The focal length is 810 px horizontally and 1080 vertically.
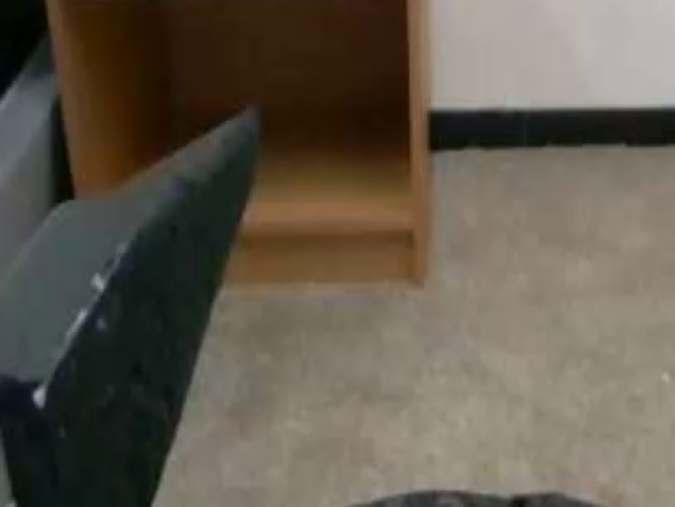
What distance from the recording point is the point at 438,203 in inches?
44.02

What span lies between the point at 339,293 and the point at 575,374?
294 mm

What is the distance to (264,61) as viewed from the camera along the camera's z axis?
3.968 feet

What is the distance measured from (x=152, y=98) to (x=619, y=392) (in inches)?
27.26

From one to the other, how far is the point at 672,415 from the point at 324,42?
2.141 ft

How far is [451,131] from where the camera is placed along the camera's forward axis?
48.86 inches

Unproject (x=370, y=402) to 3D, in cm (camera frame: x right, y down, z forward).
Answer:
(3.7, 11.0, 82.6)

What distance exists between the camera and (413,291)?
0.96 meters

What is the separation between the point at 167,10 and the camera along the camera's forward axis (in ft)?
3.95

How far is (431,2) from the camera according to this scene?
118.9cm

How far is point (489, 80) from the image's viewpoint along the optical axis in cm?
121.2

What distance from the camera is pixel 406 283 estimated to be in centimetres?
98.4

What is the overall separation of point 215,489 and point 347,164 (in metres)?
0.41

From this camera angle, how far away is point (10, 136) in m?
0.88

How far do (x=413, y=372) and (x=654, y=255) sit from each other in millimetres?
352

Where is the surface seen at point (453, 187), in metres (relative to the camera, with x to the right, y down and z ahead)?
(0.169, -0.072, 1.156)

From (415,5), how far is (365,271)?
0.830ft

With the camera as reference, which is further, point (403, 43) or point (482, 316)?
point (403, 43)

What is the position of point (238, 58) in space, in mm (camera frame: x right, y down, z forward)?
(-138, -215, 1214)
